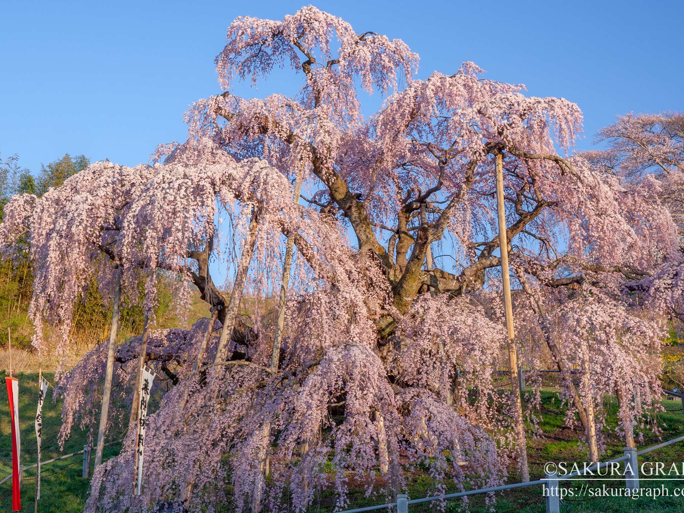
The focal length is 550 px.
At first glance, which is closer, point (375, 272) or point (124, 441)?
point (124, 441)

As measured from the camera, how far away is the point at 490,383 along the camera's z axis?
8.18 m

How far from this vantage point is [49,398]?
17.5 metres

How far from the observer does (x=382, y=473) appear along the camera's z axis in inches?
309

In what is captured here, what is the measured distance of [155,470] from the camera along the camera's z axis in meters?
7.06

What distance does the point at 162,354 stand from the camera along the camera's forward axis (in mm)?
11126

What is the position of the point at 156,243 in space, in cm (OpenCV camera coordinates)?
(-245, -18, 726)

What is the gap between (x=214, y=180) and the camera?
766 centimetres

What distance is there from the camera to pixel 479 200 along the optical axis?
38.2 ft

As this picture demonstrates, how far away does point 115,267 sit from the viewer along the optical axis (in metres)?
8.70

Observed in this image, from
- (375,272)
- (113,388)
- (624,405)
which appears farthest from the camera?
(113,388)

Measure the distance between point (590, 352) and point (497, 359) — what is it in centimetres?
136

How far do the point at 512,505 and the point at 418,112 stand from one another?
6.61 m

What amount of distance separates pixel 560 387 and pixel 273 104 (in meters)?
8.75

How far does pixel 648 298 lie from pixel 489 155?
142 inches

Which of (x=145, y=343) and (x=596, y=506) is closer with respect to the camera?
(x=596, y=506)

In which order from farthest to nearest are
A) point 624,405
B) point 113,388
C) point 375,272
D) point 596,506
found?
point 113,388 > point 375,272 > point 624,405 > point 596,506

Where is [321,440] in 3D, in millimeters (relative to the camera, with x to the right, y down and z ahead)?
(-272, 2425, 7291)

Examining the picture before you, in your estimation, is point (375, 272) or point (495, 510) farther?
point (375, 272)

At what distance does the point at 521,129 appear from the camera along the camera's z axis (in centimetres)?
908

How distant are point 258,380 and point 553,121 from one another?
6.39 m

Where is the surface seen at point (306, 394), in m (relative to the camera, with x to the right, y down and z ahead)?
(-0.45, 1.75, 7.01)

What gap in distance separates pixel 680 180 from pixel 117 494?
1463cm
